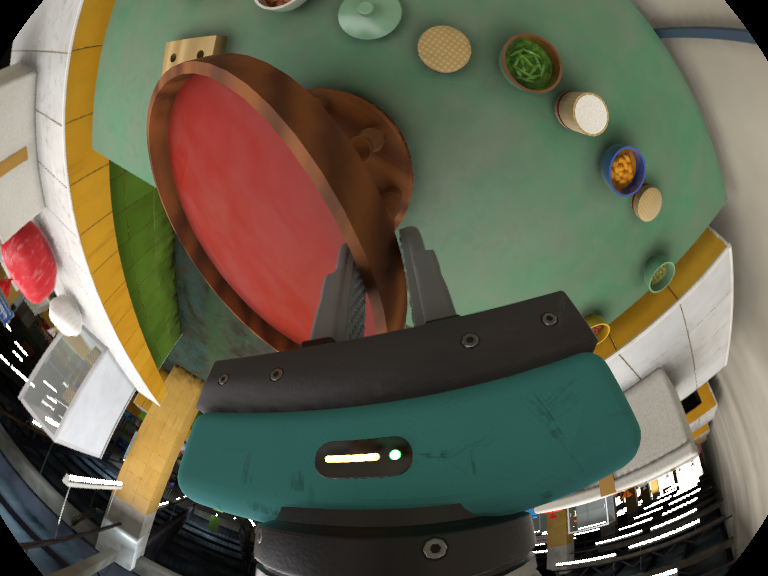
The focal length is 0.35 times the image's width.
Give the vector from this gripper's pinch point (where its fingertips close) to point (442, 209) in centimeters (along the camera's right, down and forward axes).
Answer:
(8.9, -9.6, 23.4)

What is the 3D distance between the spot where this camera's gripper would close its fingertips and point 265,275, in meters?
0.161

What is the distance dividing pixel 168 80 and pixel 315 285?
0.203 metres

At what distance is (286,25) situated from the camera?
0.223 m

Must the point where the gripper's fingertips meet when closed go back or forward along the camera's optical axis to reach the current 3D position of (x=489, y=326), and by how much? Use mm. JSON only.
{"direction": "back", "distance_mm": 91}

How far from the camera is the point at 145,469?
1.736 metres

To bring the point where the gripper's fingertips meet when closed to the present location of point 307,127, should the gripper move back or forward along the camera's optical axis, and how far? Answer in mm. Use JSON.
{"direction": "back", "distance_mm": 54}

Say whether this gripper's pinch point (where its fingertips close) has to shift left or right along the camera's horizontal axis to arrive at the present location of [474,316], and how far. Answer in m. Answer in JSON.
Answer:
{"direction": "right", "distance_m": 0.023}

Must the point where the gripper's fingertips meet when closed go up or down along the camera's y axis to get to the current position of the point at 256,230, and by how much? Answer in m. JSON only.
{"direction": "up", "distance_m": 0.027}

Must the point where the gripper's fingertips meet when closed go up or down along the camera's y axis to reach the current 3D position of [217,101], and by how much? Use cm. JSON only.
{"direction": "up", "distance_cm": 10.8}

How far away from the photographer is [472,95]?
0.892ft

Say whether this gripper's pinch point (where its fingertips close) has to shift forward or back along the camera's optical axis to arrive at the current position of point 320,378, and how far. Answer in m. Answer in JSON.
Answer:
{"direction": "back", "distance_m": 0.090}

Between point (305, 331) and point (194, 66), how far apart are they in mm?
273

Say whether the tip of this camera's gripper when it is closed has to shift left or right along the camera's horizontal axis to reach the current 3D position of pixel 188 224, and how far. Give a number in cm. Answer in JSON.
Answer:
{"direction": "left", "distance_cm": 27.6}

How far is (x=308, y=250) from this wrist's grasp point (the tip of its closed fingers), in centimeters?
6.3

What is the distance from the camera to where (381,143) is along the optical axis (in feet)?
0.864

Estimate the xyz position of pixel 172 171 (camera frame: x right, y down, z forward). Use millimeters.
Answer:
(-261, -144, 238)

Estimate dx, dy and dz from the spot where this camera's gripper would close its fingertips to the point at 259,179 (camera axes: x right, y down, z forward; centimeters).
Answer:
(-8.5, -5.3, 1.1)

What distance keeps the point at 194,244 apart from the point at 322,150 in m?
0.331

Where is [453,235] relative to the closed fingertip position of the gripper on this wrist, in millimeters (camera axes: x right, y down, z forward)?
(111, -61, 259)
